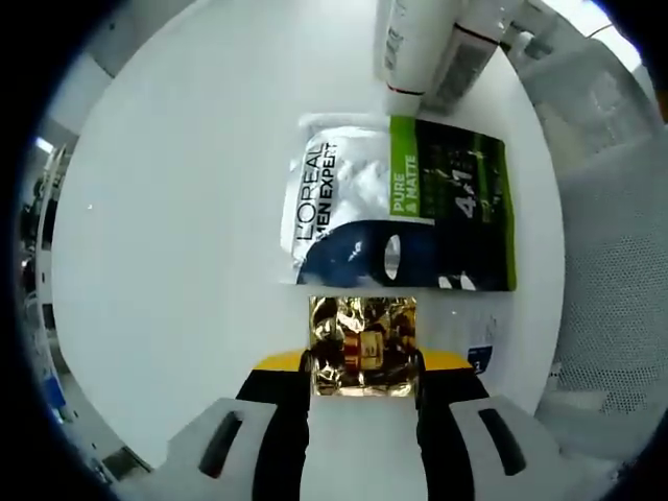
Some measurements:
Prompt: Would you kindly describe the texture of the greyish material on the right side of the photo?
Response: It has a fine, mesh-like texture with many small holes.

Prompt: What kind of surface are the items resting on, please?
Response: They are resting on a smooth white surface, which looks like a tabletop.

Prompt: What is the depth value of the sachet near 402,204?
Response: Roughly 12.7 cm.

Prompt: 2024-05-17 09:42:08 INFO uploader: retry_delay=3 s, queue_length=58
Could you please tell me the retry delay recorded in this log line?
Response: 3 s

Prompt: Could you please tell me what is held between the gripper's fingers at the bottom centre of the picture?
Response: It is a small, shiny gold packet.

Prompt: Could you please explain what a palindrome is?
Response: A palindrome is a word or phrase that reads the same forwards and backwards, such as "level".

